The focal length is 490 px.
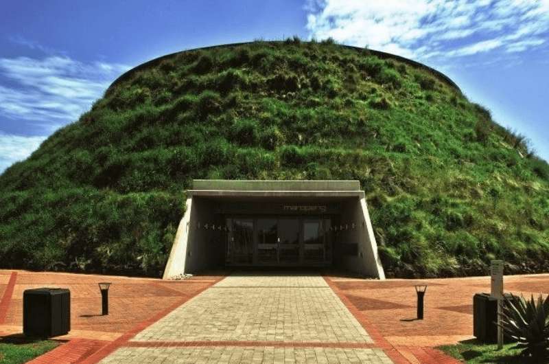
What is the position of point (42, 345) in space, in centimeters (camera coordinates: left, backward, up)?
(352, -749, -248)

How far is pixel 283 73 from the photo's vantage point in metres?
36.2

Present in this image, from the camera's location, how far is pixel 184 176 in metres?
26.4

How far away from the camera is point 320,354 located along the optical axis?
720cm

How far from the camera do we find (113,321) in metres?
9.91

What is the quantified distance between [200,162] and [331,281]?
39.4 feet

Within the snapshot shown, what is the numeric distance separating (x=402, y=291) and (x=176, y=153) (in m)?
16.9

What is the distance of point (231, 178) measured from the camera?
86.3 feet

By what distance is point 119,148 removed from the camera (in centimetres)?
3070

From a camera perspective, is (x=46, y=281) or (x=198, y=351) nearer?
(x=198, y=351)

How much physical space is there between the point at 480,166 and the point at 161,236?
2047cm

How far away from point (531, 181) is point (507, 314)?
89.2 ft

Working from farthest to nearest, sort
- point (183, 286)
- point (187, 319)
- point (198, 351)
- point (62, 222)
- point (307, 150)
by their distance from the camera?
point (307, 150)
point (62, 222)
point (183, 286)
point (187, 319)
point (198, 351)

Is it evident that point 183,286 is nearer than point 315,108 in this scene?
Yes

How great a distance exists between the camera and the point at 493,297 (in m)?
7.97

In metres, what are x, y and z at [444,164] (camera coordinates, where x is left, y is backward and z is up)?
(-10.12, -29.47, 1.04)

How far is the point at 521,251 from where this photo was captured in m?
22.5

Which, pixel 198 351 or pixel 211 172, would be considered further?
pixel 211 172

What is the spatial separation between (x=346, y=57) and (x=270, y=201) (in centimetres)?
1823

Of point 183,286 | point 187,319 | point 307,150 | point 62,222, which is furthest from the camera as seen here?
point 307,150

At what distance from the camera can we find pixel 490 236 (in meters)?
22.8

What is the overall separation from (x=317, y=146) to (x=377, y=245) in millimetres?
9866

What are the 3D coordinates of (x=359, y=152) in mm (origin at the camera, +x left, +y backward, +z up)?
(-4846, -28281, 1707)
